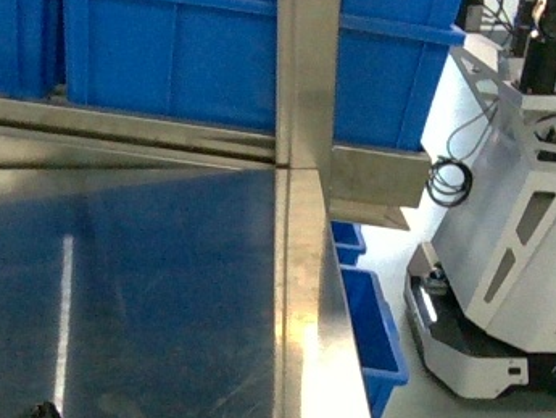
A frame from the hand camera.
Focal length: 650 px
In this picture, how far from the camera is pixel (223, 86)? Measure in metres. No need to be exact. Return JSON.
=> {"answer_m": 0.81}
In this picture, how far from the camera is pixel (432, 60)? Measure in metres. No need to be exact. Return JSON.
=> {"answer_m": 0.79}
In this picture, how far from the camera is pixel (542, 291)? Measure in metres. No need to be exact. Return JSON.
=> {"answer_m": 1.45}
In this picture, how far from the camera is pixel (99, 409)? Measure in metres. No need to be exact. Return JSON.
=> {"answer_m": 0.39}
